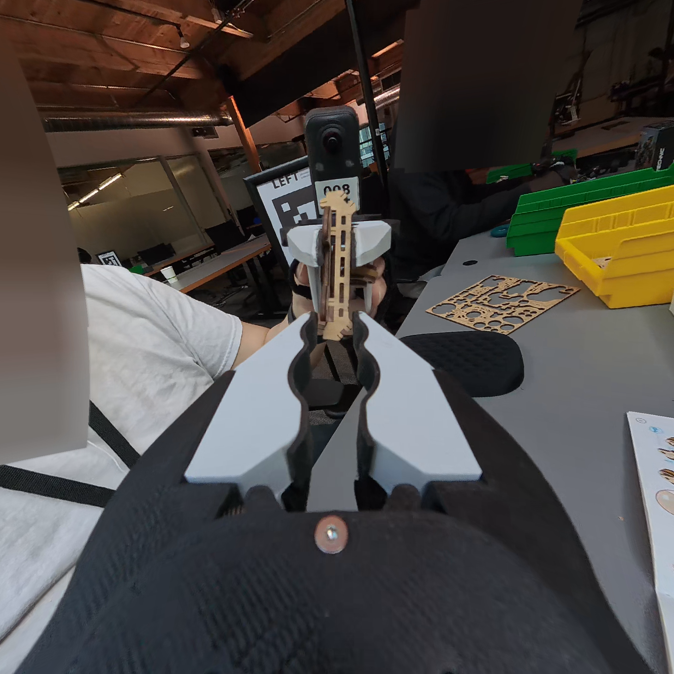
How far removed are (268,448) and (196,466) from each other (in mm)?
16

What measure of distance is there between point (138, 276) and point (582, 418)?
53.5cm

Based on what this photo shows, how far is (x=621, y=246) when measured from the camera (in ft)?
1.143

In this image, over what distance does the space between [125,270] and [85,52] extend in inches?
204.35

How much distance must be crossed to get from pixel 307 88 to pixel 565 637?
6.103 metres

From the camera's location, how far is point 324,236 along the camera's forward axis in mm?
143

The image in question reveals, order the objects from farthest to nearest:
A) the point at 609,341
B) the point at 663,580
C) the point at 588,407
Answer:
the point at 609,341, the point at 588,407, the point at 663,580

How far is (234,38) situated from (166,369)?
6.161 meters

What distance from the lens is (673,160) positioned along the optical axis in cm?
79.1

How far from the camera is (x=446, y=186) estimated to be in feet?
3.065

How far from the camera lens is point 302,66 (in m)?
4.420

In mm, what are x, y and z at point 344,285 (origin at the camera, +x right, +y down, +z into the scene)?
(3, -25, 140)

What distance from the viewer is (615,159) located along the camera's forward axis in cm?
107.9

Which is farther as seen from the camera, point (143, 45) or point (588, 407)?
point (143, 45)

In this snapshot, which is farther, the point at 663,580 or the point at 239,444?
the point at 663,580

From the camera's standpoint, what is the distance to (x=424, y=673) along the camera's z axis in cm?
3.7

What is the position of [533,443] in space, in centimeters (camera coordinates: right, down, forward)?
(18.6, 10.2, 27.0)

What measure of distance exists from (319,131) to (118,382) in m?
0.322

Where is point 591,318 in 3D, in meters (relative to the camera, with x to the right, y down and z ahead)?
(0.354, -0.026, 0.397)

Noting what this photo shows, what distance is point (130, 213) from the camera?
4.683 m

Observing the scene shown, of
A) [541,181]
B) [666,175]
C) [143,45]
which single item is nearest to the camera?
[666,175]

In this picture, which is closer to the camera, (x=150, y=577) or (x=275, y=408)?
(x=150, y=577)

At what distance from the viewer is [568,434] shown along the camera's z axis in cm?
26.8
